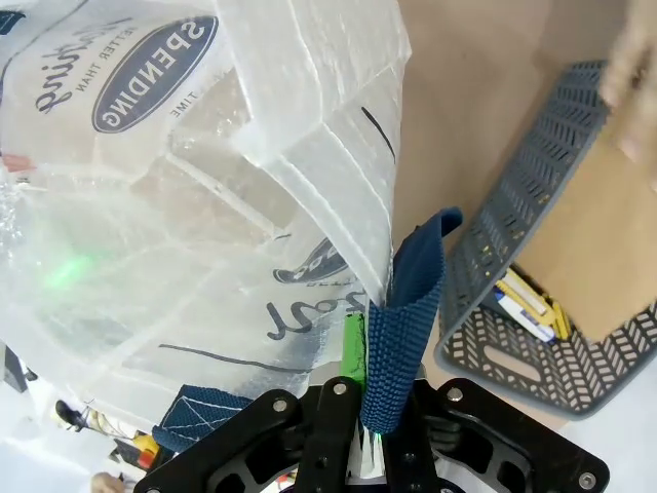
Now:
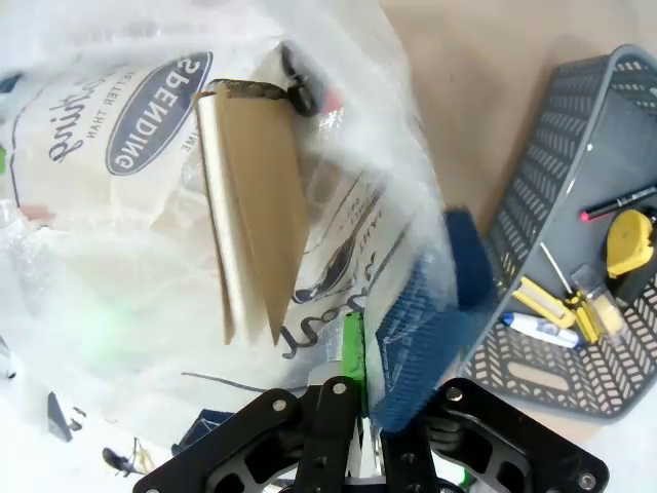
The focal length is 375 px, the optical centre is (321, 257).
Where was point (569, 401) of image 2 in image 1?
[540, 392]
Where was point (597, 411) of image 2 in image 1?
[567, 406]
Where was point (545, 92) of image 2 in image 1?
[553, 85]
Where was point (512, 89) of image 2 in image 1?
[522, 77]
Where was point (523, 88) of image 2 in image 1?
[532, 77]
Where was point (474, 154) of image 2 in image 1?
[476, 134]
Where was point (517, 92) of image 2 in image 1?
[526, 80]
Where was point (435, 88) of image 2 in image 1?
[446, 63]
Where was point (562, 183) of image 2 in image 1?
[565, 170]
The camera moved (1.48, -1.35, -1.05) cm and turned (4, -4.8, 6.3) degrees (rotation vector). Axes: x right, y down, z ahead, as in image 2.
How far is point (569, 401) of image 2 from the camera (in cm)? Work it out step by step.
Match in image 1: (540, 392)
Lens distortion: too large to triangulate
Estimated depth ≈ 31.9 cm
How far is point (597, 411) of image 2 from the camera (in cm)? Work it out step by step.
Match in image 1: (567, 406)
Lens distortion: too large to triangulate
Estimated depth ≈ 31.3 cm
